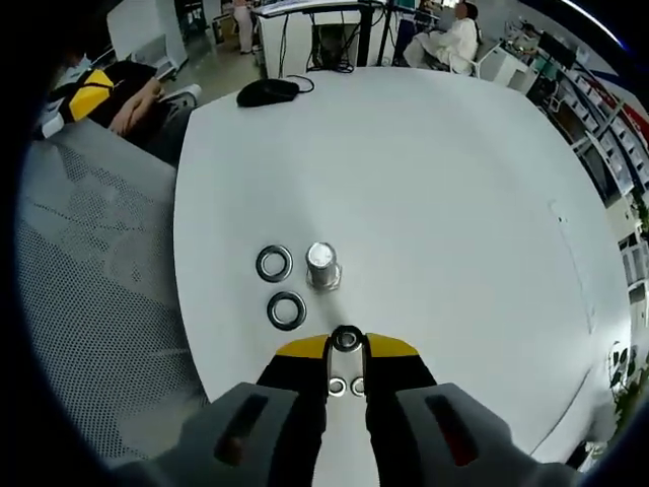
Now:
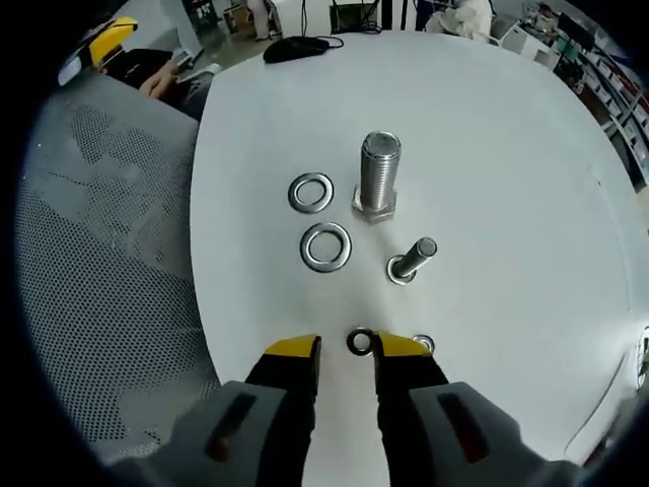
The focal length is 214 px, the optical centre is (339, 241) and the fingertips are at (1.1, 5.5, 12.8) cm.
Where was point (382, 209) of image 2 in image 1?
[330, 284]
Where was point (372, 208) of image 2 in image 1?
[321, 283]
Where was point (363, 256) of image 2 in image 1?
[315, 319]
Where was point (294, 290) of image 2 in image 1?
[264, 341]
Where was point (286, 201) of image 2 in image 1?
[254, 269]
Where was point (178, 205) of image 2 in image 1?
[160, 245]
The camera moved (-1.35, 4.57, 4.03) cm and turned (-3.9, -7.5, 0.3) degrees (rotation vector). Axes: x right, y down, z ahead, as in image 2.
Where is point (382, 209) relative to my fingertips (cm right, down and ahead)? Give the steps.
Match in image 1: (330, 284)
Lens distortion: small
With the camera's turn undone = (330, 284) rotated by (3.9, 7.5, -0.3) degrees = (358, 269)
Parallax in y = 269 − 209 = 60 px
Pixels from centre = 269 − 241 = 28 px
Depth = (focal length × move down − pixels from centre × move ahead) / parallax = (214 × 4.57 − 28 × 4.03) / 60 = (977.98 − 112.84) / 60 = 865.14 / 60 = 14.4 cm
Right of the camera = (x − centre x) × depth / focal length = (382 − 339) × 14.4 / 214 = 2.9 cm
Down from the camera = (y − centre y) × depth / focal length = (209 − 241) × 14.4 / 214 = -2.2 cm
From the fingertips = (right, down, depth) − fingertips = (2.9, -2.2, 14.4) − (1.1, 5.5, 12.8) = (1.8, -7.7, 1.6) cm
Between the fingers? no
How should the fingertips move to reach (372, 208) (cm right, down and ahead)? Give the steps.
Match in image 1: (321, 283)
Lens distortion: small
With the camera's turn undone = (321, 283) rotated by (3.9, 7.5, -0.3) degrees = (349, 268)
Parallax in y = 268 − 208 = 60 px
Pixels from centre = 268 − 241 = 27 px
Depth = (focal length × move down − pixels from centre × move ahead) / parallax = (214 × 4.57 − 27 × 4.03) / 60 = (977.98 − 108.81) / 60 = 869.17 / 60 = 14.5 cm
Right of the camera = (x − centre x) × depth / focal length = (372 − 339) × 14.5 / 214 = 2.2 cm
Down from the camera = (y − centre y) × depth / focal length = (208 − 241) × 14.5 / 214 = -2.2 cm
From the fingertips = (right, down, depth) − fingertips = (2.2, -2.2, 14.5) − (1.1, 5.5, 12.8) = (1.1, -7.7, 1.7) cm
Between the fingers? no
